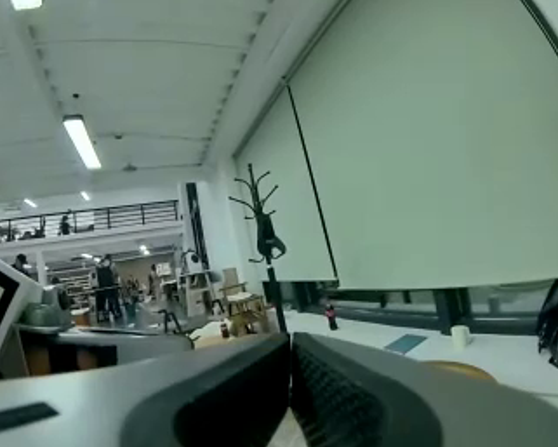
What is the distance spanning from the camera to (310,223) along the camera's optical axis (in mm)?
2278

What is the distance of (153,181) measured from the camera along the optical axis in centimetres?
425.4

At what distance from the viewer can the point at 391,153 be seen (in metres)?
1.389

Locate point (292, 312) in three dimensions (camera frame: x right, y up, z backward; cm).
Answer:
(15.3, -101.8, -293.7)

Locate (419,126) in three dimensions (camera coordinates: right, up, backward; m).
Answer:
(0.725, 0.498, -1.192)

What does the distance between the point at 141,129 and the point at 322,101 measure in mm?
2464

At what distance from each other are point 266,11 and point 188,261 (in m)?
4.197

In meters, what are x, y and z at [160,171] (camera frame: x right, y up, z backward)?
(-2.041, 0.879, -4.280)

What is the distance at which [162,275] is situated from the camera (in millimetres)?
4887

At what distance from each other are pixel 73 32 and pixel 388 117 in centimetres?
241.8

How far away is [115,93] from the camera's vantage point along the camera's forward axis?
7.586 feet

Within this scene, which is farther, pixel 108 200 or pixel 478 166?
pixel 108 200

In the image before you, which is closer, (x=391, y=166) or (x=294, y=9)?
(x=391, y=166)

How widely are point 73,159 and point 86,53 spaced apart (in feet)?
6.678

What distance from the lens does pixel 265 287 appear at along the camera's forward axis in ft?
11.997

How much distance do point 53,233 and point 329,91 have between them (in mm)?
5592

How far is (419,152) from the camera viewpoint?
1.224m

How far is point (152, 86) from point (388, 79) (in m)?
2.310

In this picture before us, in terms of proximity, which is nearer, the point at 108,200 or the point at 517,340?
the point at 517,340

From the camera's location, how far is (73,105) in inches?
88.65

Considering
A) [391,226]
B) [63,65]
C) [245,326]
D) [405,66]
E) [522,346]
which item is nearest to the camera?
[522,346]

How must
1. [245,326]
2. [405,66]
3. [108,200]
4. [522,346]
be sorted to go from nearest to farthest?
[522,346] < [405,66] < [245,326] < [108,200]

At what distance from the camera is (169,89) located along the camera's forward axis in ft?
8.261
